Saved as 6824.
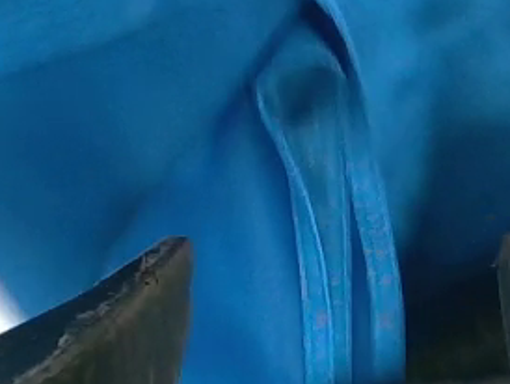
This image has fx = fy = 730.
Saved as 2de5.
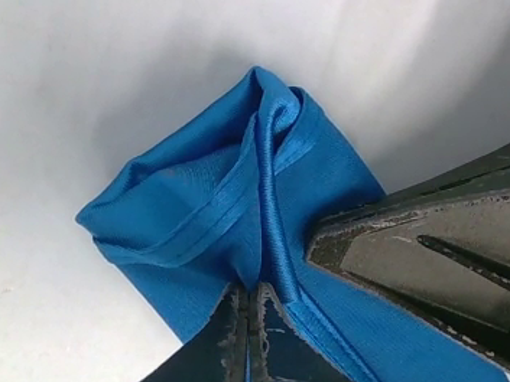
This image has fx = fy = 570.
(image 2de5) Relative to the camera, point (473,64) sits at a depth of 20 cm.
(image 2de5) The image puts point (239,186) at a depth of 15 cm.
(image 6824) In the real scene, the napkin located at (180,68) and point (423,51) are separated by 7 cm, point to point.
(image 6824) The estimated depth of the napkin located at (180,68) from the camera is 16 cm.
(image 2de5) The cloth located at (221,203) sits 15 cm from the camera.
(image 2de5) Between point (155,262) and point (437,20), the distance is 12 cm.
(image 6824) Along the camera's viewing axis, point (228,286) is 20 cm out.
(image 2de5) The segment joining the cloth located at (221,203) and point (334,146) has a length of 4 cm.
